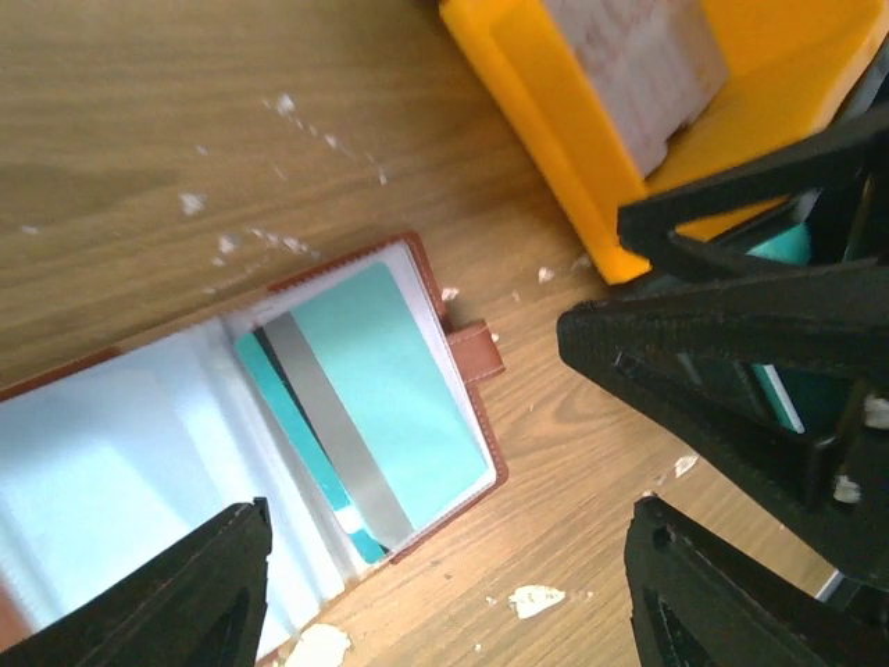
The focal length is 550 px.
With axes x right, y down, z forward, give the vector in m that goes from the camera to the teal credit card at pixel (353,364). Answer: (-0.028, 0.008, 0.172)
